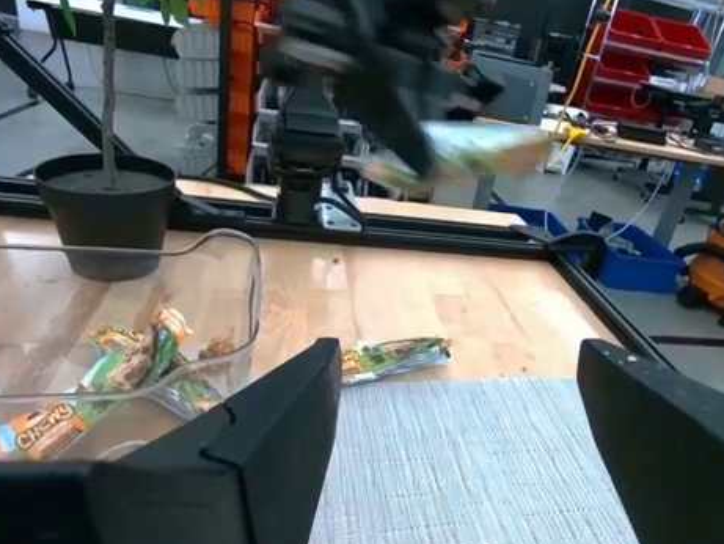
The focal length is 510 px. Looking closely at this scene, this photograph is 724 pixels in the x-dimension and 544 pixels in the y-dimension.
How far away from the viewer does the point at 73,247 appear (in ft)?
1.64

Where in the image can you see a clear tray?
(206, 285)

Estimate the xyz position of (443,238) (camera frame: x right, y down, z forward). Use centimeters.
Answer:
(11.3, -4.6, 69.5)

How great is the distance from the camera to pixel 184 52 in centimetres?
257.7

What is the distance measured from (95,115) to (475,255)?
485 mm

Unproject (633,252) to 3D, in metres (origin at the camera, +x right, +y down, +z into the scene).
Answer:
(1.470, -0.106, 2.620)

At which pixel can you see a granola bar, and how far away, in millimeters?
(396, 359), 446 millimeters

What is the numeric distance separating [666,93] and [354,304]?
4195 millimetres

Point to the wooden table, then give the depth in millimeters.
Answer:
[426, 301], 570 millimeters

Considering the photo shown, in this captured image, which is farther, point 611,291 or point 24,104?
point 24,104

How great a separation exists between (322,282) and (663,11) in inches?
199.45

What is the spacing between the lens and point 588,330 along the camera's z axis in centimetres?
55.9

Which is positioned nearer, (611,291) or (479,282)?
(479,282)

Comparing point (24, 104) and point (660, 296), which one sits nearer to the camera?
point (660, 296)

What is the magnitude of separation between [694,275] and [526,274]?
7.733 feet

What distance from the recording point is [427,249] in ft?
2.25

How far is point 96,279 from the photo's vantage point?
0.52 meters

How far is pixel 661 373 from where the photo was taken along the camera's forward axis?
0.08 m

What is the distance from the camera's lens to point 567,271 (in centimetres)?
67.2

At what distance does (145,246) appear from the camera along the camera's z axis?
20.50 inches
